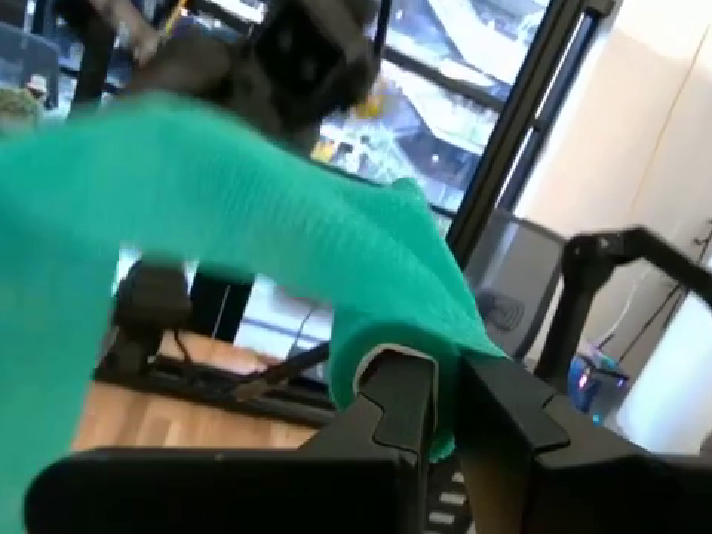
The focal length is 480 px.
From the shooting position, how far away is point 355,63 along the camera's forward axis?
0.249 metres

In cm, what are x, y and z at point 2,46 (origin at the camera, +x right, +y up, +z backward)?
(-197.8, 123.4, -279.4)

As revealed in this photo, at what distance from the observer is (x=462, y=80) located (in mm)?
3306

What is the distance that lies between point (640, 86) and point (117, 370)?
3.540 meters

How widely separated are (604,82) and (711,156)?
35.25 inches

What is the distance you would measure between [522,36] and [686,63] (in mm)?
1072

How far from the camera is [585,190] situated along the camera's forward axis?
326.0cm

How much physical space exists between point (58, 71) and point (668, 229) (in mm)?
4065

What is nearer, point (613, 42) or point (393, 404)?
point (393, 404)

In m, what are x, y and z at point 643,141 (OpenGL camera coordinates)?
(1.957, 0.855, -3.145)

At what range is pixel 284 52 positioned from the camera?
25.4cm

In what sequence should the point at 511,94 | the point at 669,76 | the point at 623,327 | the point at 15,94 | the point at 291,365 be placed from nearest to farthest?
the point at 511,94, the point at 291,365, the point at 15,94, the point at 669,76, the point at 623,327

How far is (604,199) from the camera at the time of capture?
325.7cm

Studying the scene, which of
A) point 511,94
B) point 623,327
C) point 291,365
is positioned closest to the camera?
point 511,94

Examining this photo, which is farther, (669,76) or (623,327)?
(623,327)

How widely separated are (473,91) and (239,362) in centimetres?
303.2

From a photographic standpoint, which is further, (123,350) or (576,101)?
(576,101)

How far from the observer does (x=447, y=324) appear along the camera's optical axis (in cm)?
9.7

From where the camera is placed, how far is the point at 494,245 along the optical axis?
210.6cm

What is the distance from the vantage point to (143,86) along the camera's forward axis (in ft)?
0.736

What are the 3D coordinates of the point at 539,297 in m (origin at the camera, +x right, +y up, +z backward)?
(0.804, -0.134, -2.053)

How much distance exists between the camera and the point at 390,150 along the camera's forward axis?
347.1 centimetres

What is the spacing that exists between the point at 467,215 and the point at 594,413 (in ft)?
8.607
